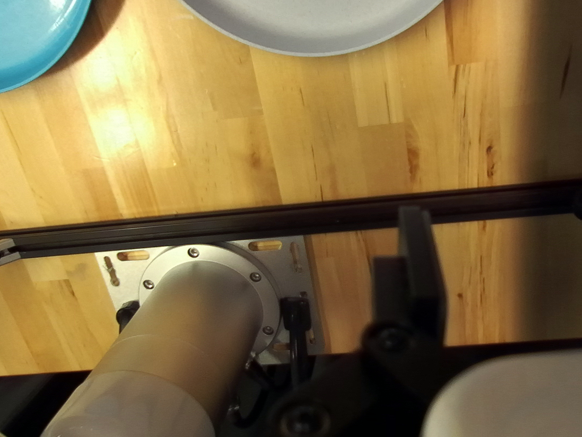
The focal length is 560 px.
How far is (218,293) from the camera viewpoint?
0.442m

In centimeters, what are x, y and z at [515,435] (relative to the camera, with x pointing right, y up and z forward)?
(2.7, -2.6, 6.5)

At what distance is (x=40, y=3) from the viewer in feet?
1.414

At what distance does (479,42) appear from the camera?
0.387 metres

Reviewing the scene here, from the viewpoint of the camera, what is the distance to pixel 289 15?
0.402 m

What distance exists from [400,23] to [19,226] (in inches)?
14.52

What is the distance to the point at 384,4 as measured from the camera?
1.268 ft

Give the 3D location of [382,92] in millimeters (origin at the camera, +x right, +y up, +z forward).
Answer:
(68, 93, 415)

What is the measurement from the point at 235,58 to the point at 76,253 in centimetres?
22.4

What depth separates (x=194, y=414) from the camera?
1.148 ft

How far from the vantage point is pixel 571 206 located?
1.339 feet

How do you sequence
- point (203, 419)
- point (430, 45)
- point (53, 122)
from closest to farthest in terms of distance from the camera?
point (203, 419)
point (430, 45)
point (53, 122)

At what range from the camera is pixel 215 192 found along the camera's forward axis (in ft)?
1.555

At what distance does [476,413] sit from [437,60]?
1.200 ft

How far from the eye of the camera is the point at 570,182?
1.355 ft

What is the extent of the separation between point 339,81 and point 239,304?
0.188 metres

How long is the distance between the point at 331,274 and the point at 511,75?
0.711 feet

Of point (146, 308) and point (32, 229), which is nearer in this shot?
point (146, 308)

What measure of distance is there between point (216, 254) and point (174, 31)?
0.176 meters

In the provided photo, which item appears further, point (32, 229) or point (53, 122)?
point (32, 229)

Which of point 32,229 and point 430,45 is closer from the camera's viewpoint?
point 430,45

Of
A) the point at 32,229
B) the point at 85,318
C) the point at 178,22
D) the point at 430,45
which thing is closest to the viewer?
the point at 430,45

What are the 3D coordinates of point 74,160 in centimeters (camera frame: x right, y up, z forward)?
(-17.5, 4.7, 48.6)
